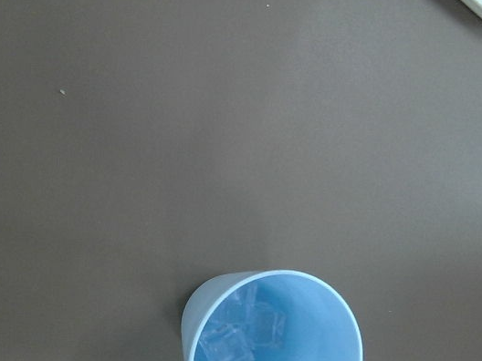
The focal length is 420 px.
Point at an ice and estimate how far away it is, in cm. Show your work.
Position in the image: (225, 344)
Edge pixels: (207, 359), (246, 339)
Span in the image = √((246 − 207)² + (359 − 339)²) = 44 px
Physical span ≈ 2.4 cm
Distance = focal length × physical span ÷ span in the image = 420 × 2.4 ÷ 44 = 22.9 cm
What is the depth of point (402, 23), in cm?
29.8
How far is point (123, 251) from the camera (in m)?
0.235
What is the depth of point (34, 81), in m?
0.222
